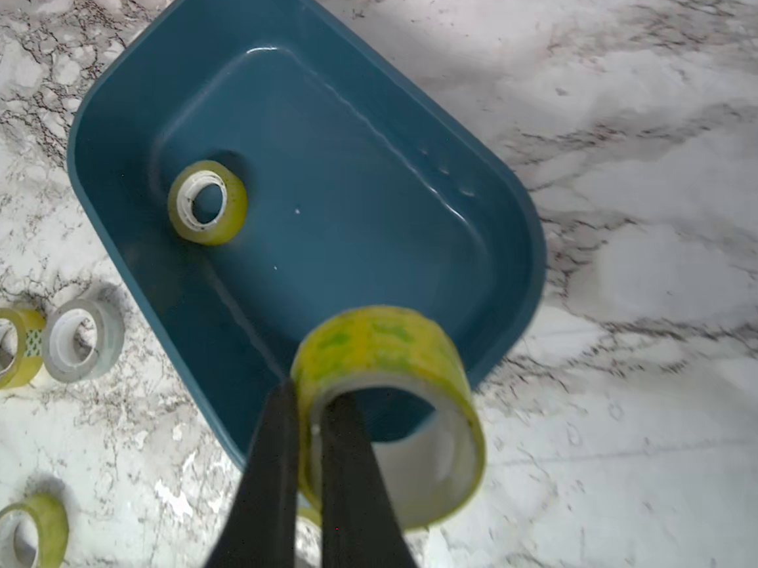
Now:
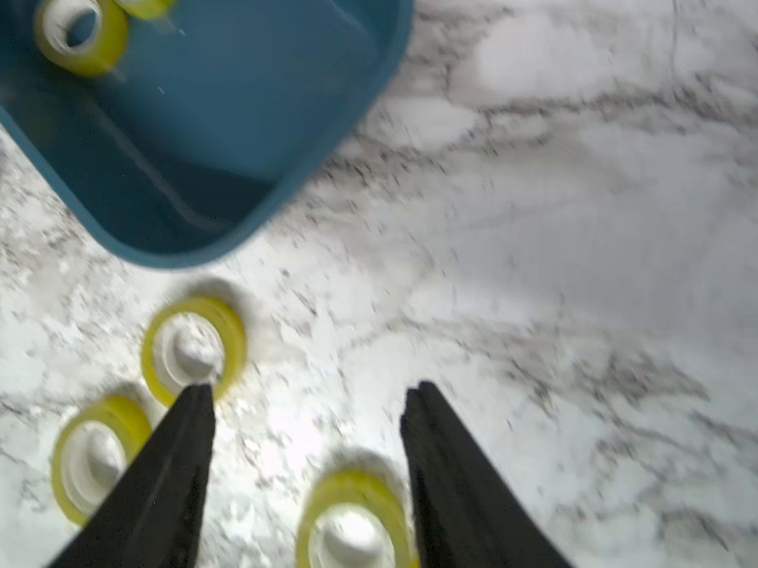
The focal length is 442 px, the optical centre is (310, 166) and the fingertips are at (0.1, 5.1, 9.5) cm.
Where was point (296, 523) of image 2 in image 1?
out of view
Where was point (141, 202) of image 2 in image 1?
[256, 389]
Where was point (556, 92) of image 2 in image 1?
[689, 316]
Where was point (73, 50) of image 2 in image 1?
[201, 226]
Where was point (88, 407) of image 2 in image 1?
out of view
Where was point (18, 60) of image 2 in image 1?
[153, 234]
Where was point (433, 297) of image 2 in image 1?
[558, 534]
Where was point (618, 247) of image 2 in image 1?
out of view
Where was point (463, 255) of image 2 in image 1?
[590, 488]
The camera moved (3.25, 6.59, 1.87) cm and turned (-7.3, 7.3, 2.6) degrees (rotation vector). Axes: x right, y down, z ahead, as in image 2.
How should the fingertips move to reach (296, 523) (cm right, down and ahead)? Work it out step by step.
Match in image 1: out of view, so can't triangulate
Depth by eye: about 20.7 cm
Right of the camera: about -0.6 cm
Down from the camera: about 15.7 cm
From the fingertips = (right, down, depth) - fingertips = (-0.6, 15.7, 20.7) - (0.1, 5.1, 9.5) = (-0.7, 10.6, 11.2) cm
If I closed now, would that point be between the fingertips? no
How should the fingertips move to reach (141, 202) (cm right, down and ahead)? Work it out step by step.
Match in image 1: (256, 389)
Lens distortion: small, but non-square pixels can throw off triangulation
Depth by eye: about 23.0 cm
Right of the camera = (x - centre x) * depth / focal length = (141 - 310) * 23.0 / 442 = -8.8 cm
Down from the camera = (y - centre y) * depth / focal length = (202 - 166) * 23.0 / 442 = 1.9 cm
From the fingertips = (right, down, depth) - fingertips = (-8.8, 1.9, 23.0) - (0.1, 5.1, 9.5) = (-8.9, -3.2, 13.5) cm
If I closed now, would that point be between the fingertips? no
